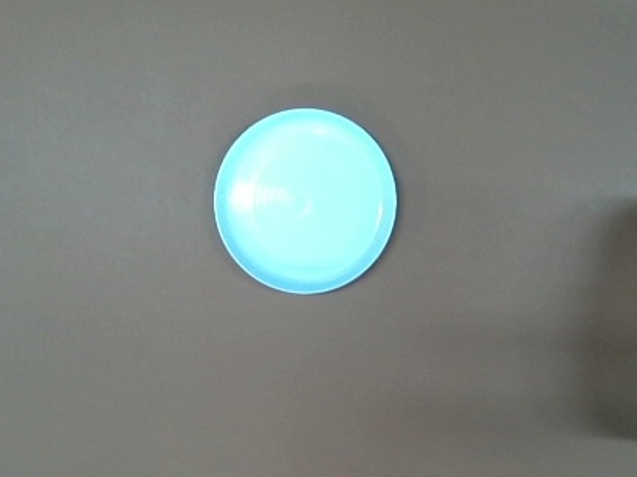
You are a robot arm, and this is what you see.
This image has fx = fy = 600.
Grasp planning: width of the light blue plate? Tell me briefly.

The physical width of the light blue plate comes out to 184 mm.

Depth of the light blue plate from the viewer? Tell me briefly.

The light blue plate lies at roughly 619 mm from the camera.

